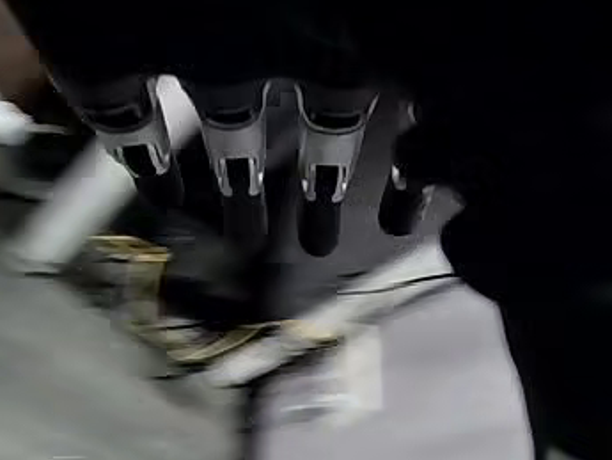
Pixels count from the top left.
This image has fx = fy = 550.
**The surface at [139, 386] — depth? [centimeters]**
80.5

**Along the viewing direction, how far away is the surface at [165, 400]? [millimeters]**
826

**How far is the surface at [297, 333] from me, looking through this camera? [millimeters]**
840

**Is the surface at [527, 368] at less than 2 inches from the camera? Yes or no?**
no

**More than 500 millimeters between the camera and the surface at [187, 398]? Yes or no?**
yes

